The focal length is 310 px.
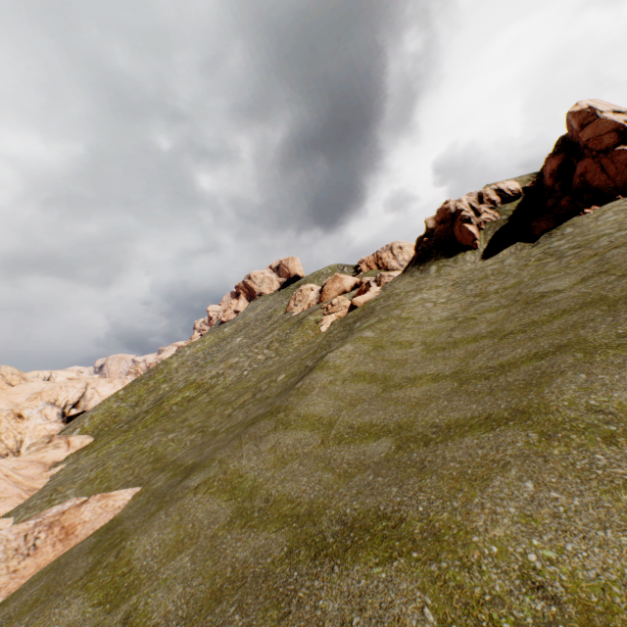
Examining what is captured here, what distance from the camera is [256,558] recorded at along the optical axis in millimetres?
5500

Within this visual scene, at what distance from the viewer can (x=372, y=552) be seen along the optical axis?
4.09m

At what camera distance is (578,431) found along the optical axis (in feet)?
14.8

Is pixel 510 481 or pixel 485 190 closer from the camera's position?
pixel 510 481

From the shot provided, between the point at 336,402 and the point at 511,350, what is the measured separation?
6057 millimetres

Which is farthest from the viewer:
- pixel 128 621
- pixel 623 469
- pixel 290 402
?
pixel 290 402

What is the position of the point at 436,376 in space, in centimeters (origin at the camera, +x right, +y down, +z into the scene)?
(408, 209, 1039)

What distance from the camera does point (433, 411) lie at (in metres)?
7.93

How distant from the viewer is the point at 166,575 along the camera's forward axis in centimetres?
652

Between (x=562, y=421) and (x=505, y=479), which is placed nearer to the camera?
(x=505, y=479)

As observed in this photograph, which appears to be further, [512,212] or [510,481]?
[512,212]

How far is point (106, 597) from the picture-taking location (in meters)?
6.73

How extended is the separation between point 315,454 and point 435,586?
585 cm

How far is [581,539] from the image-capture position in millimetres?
3162

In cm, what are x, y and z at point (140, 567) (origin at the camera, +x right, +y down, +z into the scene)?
(-398, 586, 722)

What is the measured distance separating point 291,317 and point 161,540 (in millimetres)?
60703

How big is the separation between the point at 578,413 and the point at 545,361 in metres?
2.81

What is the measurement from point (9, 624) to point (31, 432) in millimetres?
75740

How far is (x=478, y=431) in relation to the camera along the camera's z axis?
5.86m

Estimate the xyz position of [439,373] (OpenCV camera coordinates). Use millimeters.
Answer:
(4226, 2022, 10523)

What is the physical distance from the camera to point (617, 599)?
2.63 metres

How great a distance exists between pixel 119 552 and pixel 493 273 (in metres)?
22.5

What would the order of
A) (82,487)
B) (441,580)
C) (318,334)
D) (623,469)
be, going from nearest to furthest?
1. (441,580)
2. (623,469)
3. (82,487)
4. (318,334)
